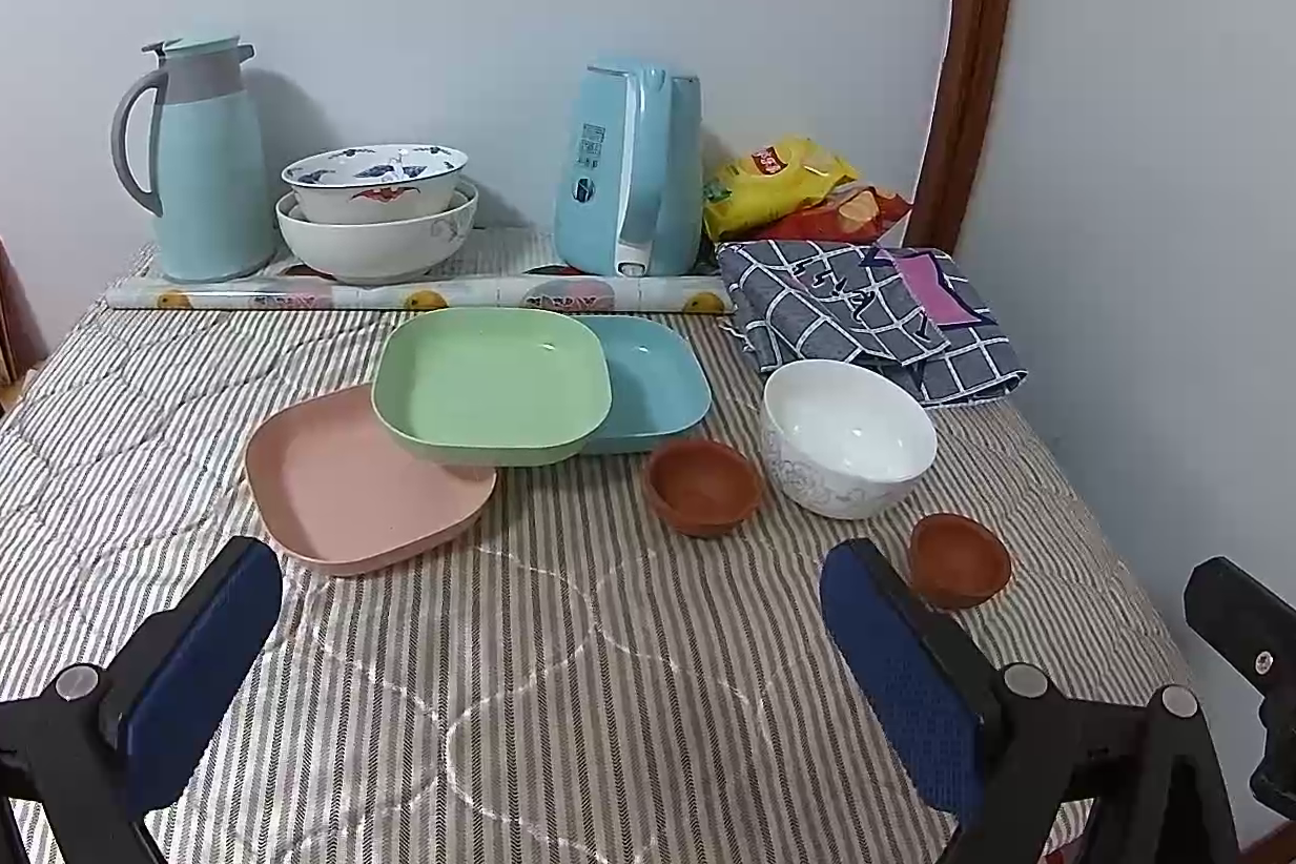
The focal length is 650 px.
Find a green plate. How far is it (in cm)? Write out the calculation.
Location: (472, 384)
Endpoints: (373, 382), (610, 390)
Span in pixels = sqrt((610 - 373)**2 + (390 - 382)**2) = 237 px
Real span ~ 14.6 cm
Depth = focal length * real span / span in pixels = 650 * 14.6 / 237 = 40.0 cm
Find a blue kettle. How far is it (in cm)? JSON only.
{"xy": [630, 194], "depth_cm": 51.6}
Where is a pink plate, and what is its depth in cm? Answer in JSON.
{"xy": [344, 498], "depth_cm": 37.7}
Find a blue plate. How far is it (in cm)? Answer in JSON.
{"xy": [659, 389], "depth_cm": 47.7}
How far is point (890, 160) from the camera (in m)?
0.73
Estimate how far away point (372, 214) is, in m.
0.53
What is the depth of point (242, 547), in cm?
9.7
